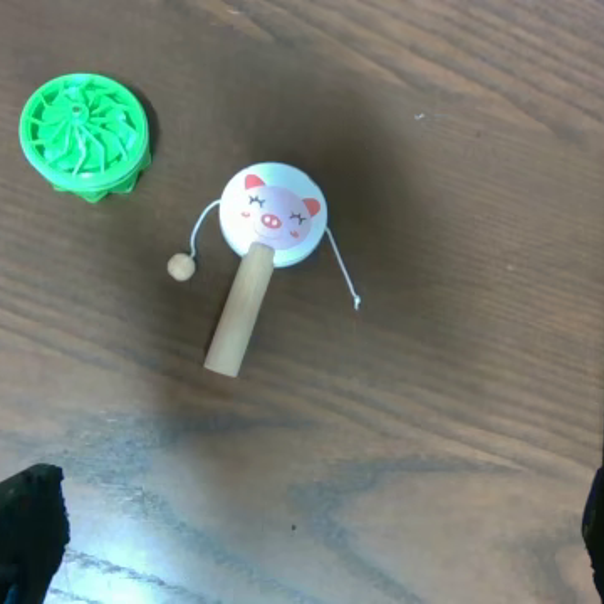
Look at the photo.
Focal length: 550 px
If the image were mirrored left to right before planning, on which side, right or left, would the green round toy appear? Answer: right
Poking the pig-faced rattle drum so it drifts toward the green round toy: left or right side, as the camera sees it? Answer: right
